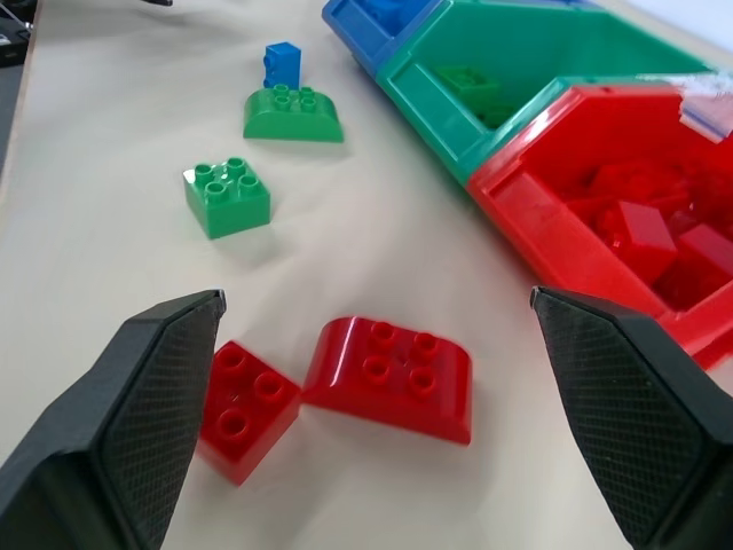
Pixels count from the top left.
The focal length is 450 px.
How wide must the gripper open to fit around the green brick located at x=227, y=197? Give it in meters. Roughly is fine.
0.04 meters
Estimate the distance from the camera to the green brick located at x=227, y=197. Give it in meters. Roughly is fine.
0.20 meters
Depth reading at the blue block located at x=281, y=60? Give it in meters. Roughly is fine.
0.30 meters
